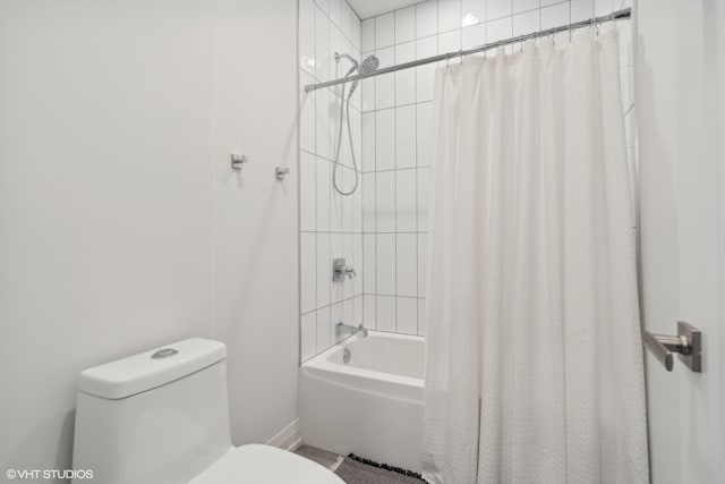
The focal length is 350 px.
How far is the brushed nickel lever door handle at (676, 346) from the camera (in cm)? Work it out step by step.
Opposite edges: (644, 344), (701, 344)
True size ~ 10.1 cm
Size in pixels = 701 - 644 = 57 px
Depth = focal length * true size / size in pixels = 350 * 10.1 / 57 = 62.0 cm
